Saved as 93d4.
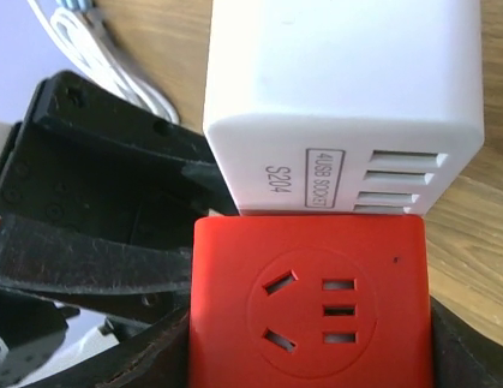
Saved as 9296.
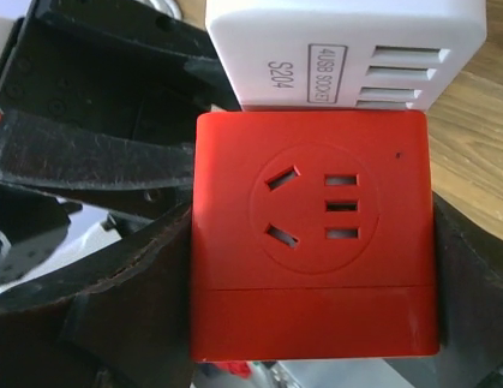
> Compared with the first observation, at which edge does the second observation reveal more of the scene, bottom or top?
bottom
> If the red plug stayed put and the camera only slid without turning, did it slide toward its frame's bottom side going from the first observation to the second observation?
yes
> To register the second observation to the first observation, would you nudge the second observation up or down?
down
